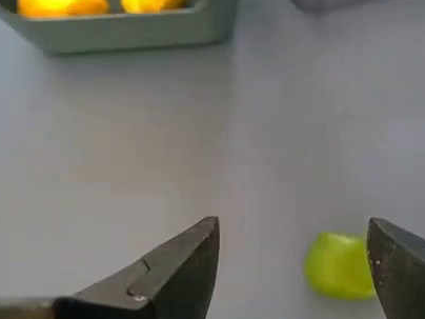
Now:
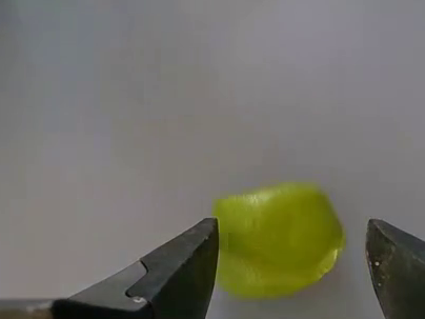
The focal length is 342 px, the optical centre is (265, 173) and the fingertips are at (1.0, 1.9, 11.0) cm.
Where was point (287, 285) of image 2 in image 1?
[353, 293]
